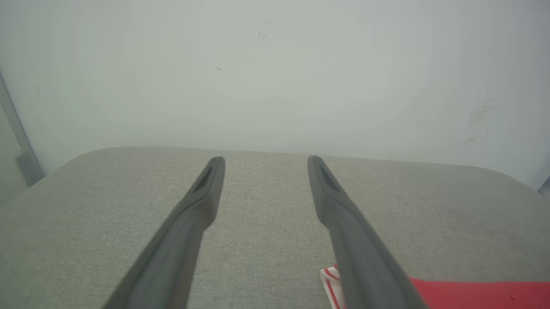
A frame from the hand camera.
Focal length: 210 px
> I'd like to know which is nearer the camera: the spot at pixel 277,176 or the spot at pixel 342,72.
Pretty sure it's the spot at pixel 277,176.
> I'd like to know the distance between the spot at pixel 342,72 and the spot at pixel 292,64. Report lengths in inches. A rough figure will do.
Best guess: 6 in.
> Could you estimate how far the spot at pixel 42,75 is from the camera in inches? A rough figure will do.
Around 22 in.
